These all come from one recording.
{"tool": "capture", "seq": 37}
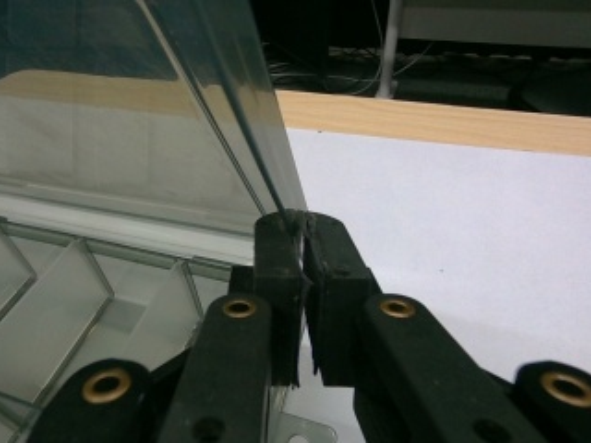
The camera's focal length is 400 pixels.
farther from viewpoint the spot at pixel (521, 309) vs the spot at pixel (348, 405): spot at pixel (521, 309)
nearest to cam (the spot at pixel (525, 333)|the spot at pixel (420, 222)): spot at pixel (525, 333)
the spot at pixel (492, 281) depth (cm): 19
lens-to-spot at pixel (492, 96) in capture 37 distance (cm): 159
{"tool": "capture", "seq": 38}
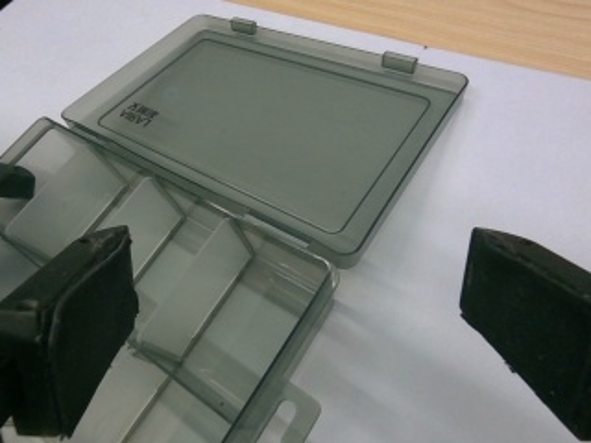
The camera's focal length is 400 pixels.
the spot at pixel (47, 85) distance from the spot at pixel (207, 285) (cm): 25
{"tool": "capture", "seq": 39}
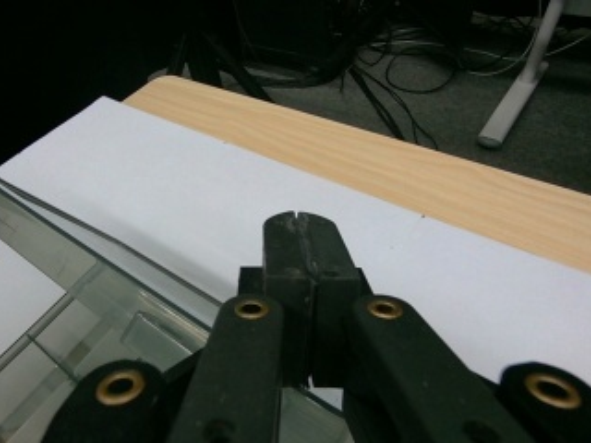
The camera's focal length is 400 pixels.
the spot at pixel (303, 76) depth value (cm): 158
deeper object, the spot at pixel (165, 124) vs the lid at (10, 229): spot at pixel (165, 124)
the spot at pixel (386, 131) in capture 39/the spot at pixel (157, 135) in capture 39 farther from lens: spot at pixel (386, 131) in capture 39
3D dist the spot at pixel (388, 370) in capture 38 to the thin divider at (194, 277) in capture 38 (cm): 9
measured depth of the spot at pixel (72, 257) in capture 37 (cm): 16
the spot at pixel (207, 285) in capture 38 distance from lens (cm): 18
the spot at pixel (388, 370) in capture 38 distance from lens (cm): 17
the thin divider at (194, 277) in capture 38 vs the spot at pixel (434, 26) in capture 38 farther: spot at pixel (434, 26) in capture 38
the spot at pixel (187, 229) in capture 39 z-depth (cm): 32
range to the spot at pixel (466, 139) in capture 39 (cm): 132
